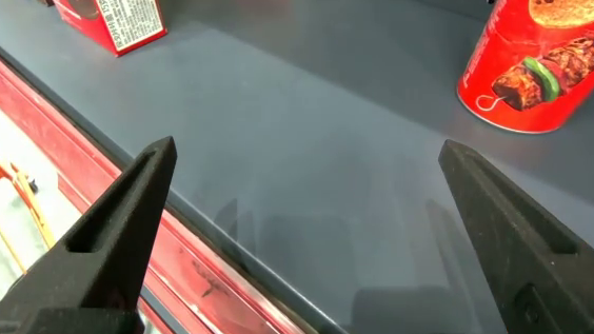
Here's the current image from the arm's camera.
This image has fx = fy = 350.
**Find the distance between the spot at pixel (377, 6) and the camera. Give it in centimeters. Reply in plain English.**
The camera is 32.0 centimeters from the spot at pixel (377, 6).

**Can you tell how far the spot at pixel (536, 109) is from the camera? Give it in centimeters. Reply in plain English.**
Looks like 20.9 centimeters.

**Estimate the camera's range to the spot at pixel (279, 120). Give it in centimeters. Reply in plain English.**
Somewhere near 23.3 centimeters.

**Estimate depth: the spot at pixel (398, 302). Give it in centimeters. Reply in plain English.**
16.2 centimeters, roughly.

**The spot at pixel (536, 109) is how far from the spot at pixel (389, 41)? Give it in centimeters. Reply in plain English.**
Best guess: 12.3 centimeters.

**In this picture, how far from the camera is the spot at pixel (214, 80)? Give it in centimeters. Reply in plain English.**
It's roughly 25.9 centimeters from the lens.

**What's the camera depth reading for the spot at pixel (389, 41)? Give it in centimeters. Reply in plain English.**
Roughly 28.5 centimeters from the viewpoint.

